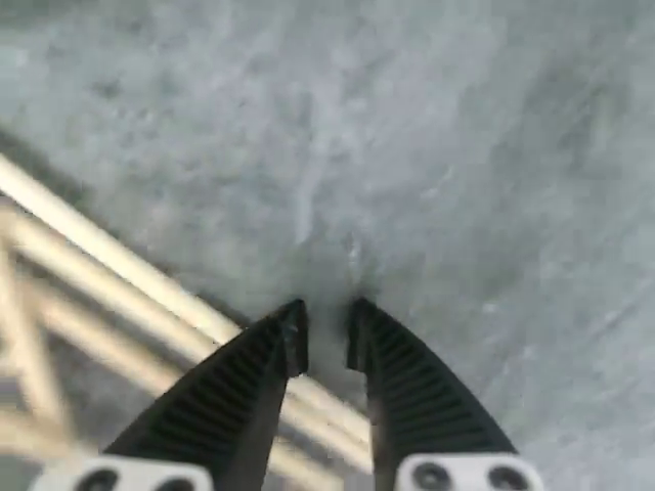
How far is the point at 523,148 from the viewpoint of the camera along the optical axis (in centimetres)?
11.9

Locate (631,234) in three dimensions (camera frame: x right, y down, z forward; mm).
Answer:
(90, -1, 136)

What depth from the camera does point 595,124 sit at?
12.1 centimetres

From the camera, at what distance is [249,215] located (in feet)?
0.37

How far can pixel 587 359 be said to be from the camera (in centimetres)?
15.0

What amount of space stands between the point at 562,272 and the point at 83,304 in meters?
0.13

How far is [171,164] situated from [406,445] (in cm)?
7.6

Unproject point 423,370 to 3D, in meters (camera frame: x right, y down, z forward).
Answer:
(0.022, 0.028, 0.099)

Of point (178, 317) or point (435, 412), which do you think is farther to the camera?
point (178, 317)

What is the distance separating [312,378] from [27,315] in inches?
2.88

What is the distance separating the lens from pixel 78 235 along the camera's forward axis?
104 millimetres

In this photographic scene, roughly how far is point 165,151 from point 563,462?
16.9 centimetres

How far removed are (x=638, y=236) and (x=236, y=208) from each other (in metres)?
0.12

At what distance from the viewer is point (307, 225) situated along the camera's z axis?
11.6 centimetres

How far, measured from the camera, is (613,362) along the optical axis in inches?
6.03

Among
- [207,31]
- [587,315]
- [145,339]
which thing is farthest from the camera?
[587,315]

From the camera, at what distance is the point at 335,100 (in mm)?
106

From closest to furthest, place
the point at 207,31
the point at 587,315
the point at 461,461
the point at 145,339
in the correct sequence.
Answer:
the point at 461,461
the point at 207,31
the point at 145,339
the point at 587,315

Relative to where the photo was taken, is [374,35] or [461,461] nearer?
[461,461]

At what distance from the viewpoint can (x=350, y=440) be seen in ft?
0.46

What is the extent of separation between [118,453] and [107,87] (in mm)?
71

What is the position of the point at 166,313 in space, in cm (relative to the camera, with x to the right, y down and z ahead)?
(-3.8, 1.8, 11.5)

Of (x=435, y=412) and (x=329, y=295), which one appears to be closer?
(x=435, y=412)
